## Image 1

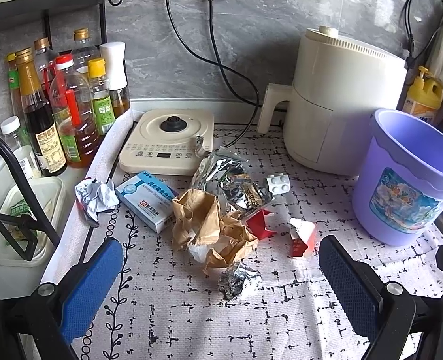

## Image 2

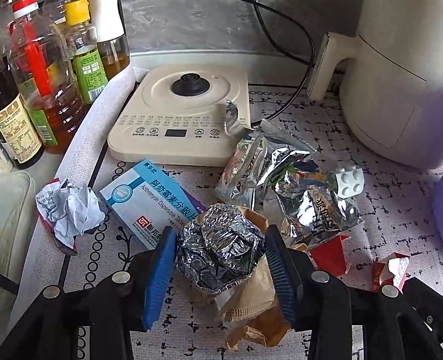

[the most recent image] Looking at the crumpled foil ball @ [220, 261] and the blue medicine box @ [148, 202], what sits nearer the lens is the crumpled foil ball.
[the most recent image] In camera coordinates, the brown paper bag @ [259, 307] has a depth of 139 mm.
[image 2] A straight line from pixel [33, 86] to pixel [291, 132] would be 342 mm long.
